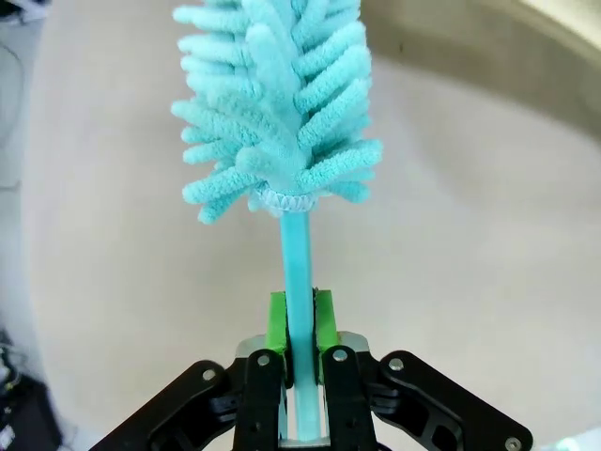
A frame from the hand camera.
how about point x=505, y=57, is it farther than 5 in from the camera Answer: yes
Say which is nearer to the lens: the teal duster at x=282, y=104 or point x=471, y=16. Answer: The teal duster at x=282, y=104 sits closer.
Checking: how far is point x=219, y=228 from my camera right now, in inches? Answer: That's 10.1 in.
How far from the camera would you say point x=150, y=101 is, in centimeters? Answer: It's about 23.4 cm away.
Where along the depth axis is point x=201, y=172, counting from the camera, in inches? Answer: 9.7 in or so.
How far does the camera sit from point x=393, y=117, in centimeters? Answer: Depth: 24.3 cm.
